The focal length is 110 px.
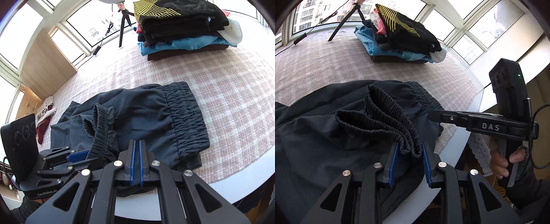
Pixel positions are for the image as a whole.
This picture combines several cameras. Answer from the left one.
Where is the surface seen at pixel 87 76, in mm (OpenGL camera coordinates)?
(-226, 179, -420)

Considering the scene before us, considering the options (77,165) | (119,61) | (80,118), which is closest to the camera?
(77,165)

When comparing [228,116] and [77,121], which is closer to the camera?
[228,116]

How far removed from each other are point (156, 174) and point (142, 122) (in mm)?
112

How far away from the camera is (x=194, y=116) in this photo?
0.449 feet

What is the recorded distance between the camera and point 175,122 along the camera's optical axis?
0.499 ft

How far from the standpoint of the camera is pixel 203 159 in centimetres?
13.9

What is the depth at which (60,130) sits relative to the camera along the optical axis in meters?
0.323

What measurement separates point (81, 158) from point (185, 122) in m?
0.171

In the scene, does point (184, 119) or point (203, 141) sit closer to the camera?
point (203, 141)

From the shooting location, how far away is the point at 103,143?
14.4cm

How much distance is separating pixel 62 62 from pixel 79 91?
11.35 inches

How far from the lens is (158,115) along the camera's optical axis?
167mm

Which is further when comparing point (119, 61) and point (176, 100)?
point (119, 61)

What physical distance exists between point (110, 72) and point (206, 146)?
35.4 cm

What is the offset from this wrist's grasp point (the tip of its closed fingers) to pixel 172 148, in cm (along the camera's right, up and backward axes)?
(4.8, -1.0, -1.2)

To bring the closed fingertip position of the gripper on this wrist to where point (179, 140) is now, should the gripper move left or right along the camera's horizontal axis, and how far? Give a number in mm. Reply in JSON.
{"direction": "right", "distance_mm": 58}

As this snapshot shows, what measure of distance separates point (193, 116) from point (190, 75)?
12.1 centimetres

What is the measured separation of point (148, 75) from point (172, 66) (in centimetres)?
6.5

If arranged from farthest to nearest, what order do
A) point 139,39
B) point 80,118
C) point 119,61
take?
1. point 119,61
2. point 80,118
3. point 139,39

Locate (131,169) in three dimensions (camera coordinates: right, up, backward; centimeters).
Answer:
(-0.5, -4.1, -7.5)

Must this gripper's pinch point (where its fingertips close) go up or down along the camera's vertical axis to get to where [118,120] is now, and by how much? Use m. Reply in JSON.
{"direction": "up", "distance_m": 0.029}

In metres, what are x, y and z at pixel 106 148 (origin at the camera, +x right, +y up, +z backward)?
(-0.045, -0.048, -0.145)

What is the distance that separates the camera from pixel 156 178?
6.6 cm

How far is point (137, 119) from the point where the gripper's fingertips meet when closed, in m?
0.061

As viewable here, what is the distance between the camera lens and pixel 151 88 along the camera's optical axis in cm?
19.0

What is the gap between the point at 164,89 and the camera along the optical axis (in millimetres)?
175
